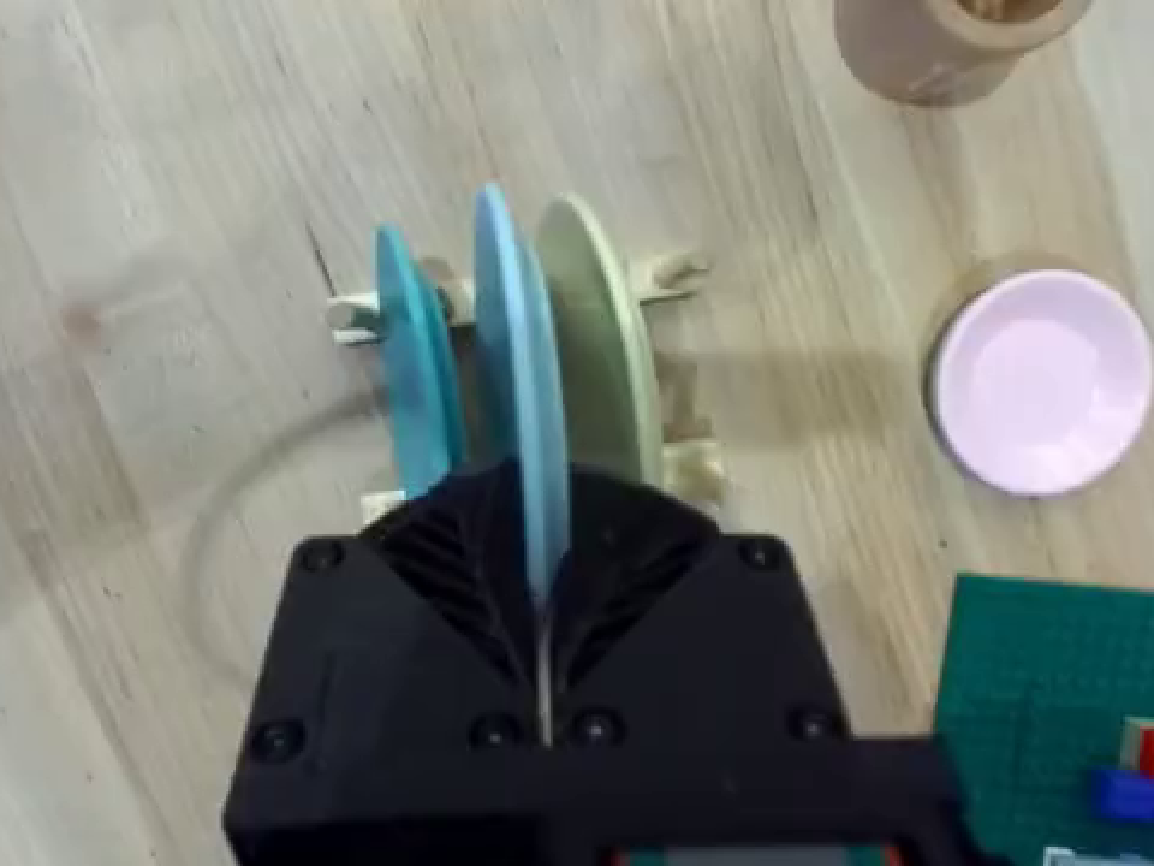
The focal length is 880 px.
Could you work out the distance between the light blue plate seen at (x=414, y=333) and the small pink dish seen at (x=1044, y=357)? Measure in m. It's about 0.237 meters.
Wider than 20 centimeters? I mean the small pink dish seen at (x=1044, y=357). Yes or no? no
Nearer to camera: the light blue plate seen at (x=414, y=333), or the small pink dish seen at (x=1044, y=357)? The light blue plate is nearer the lens.
